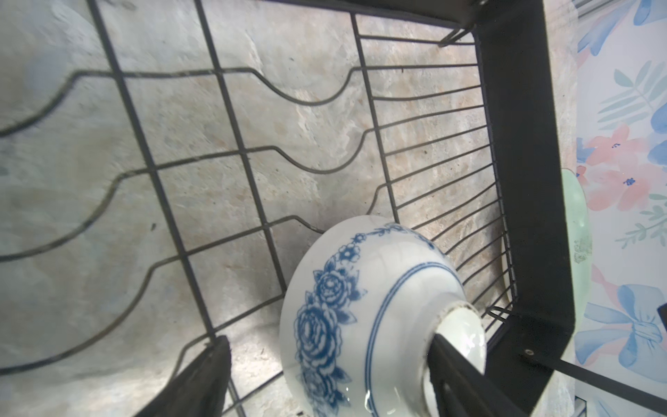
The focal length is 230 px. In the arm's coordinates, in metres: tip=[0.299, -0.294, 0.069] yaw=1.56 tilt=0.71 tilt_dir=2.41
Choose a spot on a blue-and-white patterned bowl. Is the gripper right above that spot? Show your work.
Blue-and-white patterned bowl: pixel (376, 290)
Spot straight below the gripper: (326, 349)
Error right in the picture ≈ 0.016 m
Error up in the picture ≈ 0.022 m
Picture right, in the arm's axes = (cos(yaw), sin(yaw)) = (cos(1.56), sin(1.56)) = (0.011, 1.000)
Picture up, in the arm's axes = (-sin(yaw), cos(yaw)) = (-1.000, 0.011)
Move = error right × picture right + error up × picture up = 0.016 × (0.011, 1.000) + 0.022 × (-1.000, 0.011) = (-0.022, 0.016) m
Target = tip + move = (0.299, -0.294) + (-0.022, 0.016) = (0.277, -0.278) m
Length of the move = √((-0.022)² + 0.016²) = 0.027 m
Lined up (within 0.02 m)? 0.027 ≥ 0.02, so no
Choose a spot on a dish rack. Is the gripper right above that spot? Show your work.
Dish rack: pixel (529, 315)
Spot straight below the gripper: (326, 349)
Error right in the picture ≈ 0.270 m
Error up in the picture ≈ -0.045 m (measured parallel to the ground, though from here the point appears above the landing spot)
Picture right, in the arm's axes = (cos(yaw), sin(yaw)) = (cos(1.56), sin(1.56)) = (0.011, 1.000)
Picture up, in the arm's axes = (-sin(yaw), cos(yaw)) = (-1.000, 0.011)
Move = error right × picture right + error up × picture up = 0.270 × (0.011, 1.000) + (-0.045) × (-1.000, 0.011) = (0.048, 0.270) m
Target = tip + move = (0.299, -0.294) + (0.048, 0.270) = (0.347, -0.024) m
Length of the move = √(0.048² + 0.270²) = 0.274 m
Lined up (within 0.02 m)? 0.274 ≥ 0.02, so no
